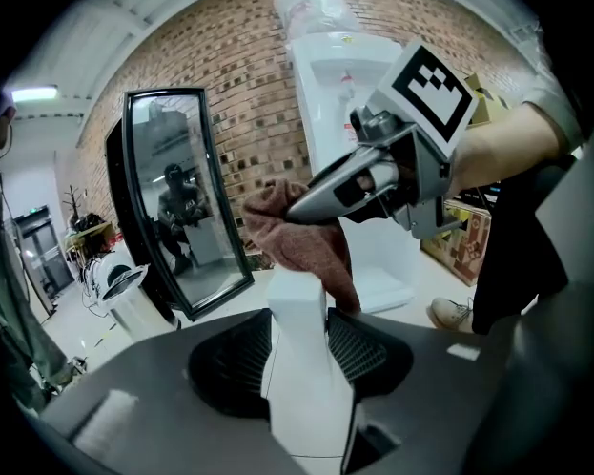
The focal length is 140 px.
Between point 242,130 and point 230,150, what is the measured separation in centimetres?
12.3

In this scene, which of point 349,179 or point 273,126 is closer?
point 349,179

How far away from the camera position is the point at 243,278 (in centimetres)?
71.9

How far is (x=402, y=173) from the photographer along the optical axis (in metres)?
0.090

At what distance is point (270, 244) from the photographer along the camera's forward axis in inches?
4.58

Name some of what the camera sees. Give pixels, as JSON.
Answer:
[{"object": "white panel", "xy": [301, 362]}]

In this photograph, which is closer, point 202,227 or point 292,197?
point 292,197

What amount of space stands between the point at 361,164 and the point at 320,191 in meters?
0.036

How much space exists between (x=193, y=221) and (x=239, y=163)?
14.96 inches

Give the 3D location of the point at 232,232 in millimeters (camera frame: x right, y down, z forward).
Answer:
(-302, -25, 637)

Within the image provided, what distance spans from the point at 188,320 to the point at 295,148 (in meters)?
0.987

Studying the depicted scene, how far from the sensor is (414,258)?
400mm

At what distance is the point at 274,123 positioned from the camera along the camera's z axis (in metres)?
0.589

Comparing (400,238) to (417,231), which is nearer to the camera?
(417,231)

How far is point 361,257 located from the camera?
1.370 ft

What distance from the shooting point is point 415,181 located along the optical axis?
0.086 metres

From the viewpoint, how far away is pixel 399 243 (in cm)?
38.8

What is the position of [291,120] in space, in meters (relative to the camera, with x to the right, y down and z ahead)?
(-0.027, -0.561, 0.578)
